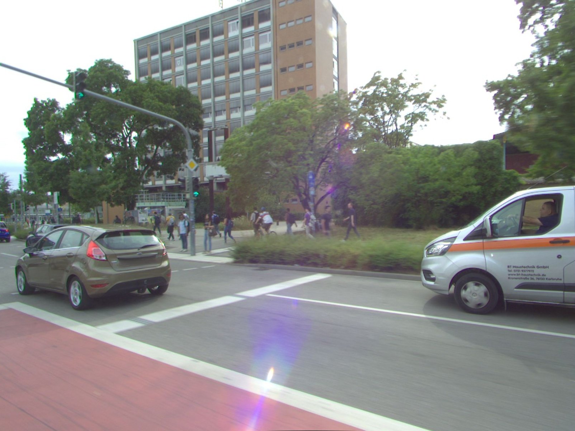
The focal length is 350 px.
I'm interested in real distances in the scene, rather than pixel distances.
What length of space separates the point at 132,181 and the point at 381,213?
99.9 feet

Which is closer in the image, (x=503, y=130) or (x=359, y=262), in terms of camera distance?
(x=503, y=130)

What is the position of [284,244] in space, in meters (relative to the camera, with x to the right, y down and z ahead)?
(-0.09, 0.89, 11.24)

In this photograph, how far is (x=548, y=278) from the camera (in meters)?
4.81

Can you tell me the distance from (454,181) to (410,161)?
11.8ft

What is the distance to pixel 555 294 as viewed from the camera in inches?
189

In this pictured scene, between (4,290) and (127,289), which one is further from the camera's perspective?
(4,290)

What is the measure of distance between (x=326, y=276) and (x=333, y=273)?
43 centimetres

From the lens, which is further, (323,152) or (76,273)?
(323,152)

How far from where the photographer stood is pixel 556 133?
7919 millimetres

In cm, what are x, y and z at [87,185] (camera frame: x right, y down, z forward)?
(-1072, -156, 1980)

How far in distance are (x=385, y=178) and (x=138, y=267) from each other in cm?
1339

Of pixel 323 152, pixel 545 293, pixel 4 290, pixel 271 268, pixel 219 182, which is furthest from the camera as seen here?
pixel 219 182

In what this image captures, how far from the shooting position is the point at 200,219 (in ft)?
154

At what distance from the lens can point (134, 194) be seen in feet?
138

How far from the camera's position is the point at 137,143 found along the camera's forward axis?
144ft

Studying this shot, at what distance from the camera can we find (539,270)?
489cm

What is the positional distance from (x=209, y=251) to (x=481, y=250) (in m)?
11.8

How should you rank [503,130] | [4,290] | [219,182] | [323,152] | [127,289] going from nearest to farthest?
[127,289] < [503,130] < [4,290] < [323,152] < [219,182]

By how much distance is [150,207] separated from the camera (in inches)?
1506

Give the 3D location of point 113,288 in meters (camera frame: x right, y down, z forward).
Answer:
(-2.85, 1.17, 5.98)

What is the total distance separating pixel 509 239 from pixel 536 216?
50 cm

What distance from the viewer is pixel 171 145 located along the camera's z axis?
151 feet
